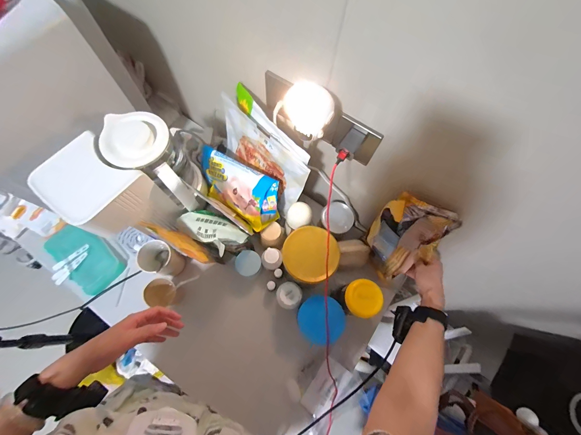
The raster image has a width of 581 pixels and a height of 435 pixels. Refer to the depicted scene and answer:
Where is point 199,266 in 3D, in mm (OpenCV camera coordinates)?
(-249, 134, 703)

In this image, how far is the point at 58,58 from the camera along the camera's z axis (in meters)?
0.461

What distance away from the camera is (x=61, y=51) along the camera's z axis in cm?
46.0

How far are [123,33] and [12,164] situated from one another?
1.464ft

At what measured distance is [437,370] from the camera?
0.382 metres

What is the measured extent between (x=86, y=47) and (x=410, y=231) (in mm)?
755

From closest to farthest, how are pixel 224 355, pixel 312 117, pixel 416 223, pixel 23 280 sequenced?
pixel 312 117 < pixel 416 223 < pixel 224 355 < pixel 23 280

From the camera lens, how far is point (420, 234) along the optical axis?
1.843 feet

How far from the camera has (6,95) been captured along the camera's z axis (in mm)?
419

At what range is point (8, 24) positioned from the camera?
401 millimetres

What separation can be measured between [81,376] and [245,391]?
0.423 m

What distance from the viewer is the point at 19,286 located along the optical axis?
4.974 feet

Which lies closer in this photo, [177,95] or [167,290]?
[167,290]

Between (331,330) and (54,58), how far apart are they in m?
0.728

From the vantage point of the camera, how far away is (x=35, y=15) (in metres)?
0.419

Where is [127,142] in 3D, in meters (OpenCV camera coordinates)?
(-0.316, -0.146, 0.500)

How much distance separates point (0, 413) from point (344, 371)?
0.584 meters

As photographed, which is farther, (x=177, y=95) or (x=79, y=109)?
(x=177, y=95)

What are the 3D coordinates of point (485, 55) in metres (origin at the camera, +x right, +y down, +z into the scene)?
(0.298, -0.249, 0.396)

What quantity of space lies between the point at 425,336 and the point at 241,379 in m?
0.507

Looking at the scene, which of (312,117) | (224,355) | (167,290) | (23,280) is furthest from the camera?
(23,280)

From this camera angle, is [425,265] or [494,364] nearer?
[425,265]

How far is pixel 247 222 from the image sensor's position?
2.107 ft
